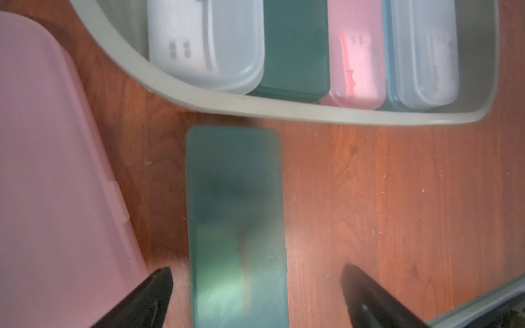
The storage box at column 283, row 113 sits eight centimetres from the gripper's fingertips.
Looking down the gripper's axis, the fingertips are behind the green pencil case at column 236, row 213 by four centimetres.
The side of the gripper that the green pencil case is on is the left.
